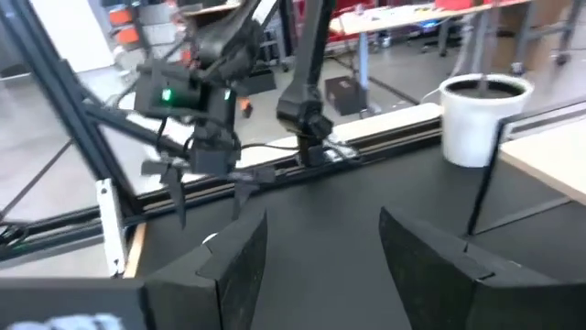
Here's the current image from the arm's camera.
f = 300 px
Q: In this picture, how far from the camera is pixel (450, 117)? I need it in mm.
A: Estimated at 527 mm.
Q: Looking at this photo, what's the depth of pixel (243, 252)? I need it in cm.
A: Pixel (243, 252) sits about 7.3 cm away.
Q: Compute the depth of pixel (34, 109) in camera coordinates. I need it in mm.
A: That's 4110 mm.
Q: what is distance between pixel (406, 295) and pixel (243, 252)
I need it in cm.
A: Close to 5.0 cm.
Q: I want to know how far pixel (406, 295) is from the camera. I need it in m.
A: Its depth is about 0.085 m.
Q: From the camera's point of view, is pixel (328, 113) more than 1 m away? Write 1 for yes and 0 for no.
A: 1
